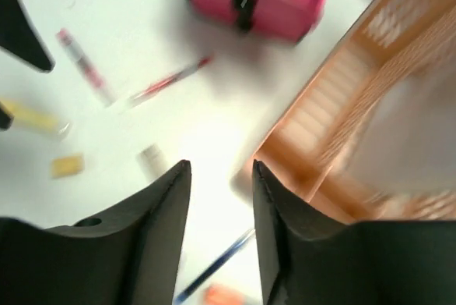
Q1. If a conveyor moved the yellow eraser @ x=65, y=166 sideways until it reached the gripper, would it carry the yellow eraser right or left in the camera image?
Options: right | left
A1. right

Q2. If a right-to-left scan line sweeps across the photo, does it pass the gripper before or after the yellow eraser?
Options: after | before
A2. before

